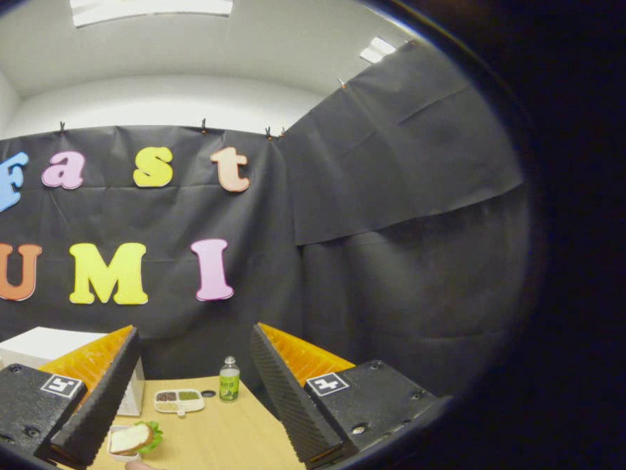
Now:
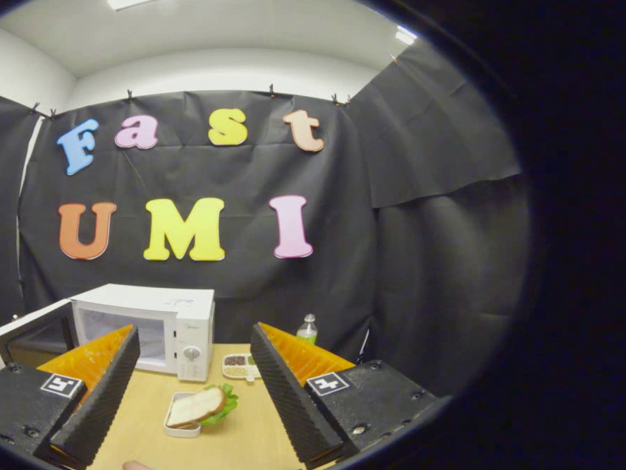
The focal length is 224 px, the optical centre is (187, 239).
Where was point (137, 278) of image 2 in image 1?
[65, 321]
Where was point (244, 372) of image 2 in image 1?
[175, 407]
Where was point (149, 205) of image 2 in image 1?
[73, 249]
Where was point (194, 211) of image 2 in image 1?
[117, 256]
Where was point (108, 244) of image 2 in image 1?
[36, 286]
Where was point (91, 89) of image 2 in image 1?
[32, 113]
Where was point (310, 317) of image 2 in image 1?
[230, 359]
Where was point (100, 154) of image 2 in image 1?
[27, 192]
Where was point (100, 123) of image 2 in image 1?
[30, 158]
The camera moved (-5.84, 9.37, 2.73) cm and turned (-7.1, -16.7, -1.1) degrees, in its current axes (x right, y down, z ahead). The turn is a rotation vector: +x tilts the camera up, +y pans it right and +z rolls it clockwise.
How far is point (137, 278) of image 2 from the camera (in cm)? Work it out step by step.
Match in image 1: (65, 321)
Lens distortion: too large to triangulate
Estimated depth ≈ 98.8 cm
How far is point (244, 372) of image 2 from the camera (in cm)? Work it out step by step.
Match in image 1: (175, 407)
Lens distortion: too large to triangulate
Estimated depth ≈ 53.7 cm
